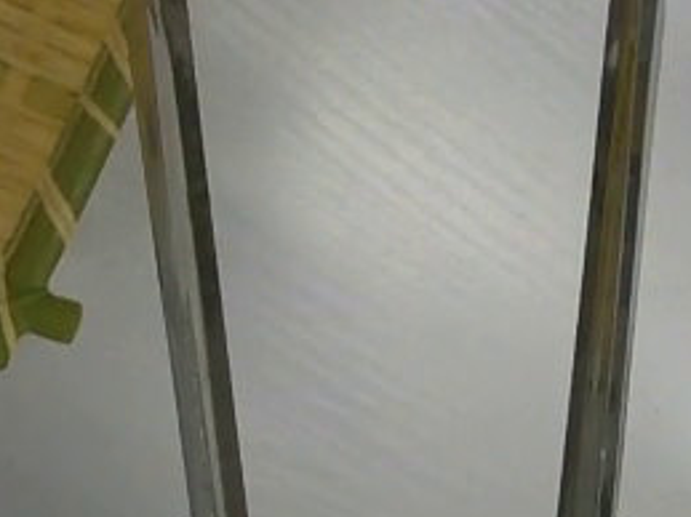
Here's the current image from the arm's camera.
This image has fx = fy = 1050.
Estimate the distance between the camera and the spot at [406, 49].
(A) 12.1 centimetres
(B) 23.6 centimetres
(B) 23.6 centimetres
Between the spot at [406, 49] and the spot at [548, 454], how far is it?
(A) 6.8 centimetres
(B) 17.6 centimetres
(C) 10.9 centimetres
(C) 10.9 centimetres
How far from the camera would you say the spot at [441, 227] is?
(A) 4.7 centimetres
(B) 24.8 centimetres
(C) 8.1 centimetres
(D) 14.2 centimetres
(B) 24.8 centimetres
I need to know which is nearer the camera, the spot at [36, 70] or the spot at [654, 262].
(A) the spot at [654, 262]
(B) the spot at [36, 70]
(B) the spot at [36, 70]
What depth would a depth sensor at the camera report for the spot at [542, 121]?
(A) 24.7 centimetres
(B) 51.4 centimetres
(A) 24.7 centimetres
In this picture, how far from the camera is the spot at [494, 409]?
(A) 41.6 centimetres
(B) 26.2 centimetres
(B) 26.2 centimetres
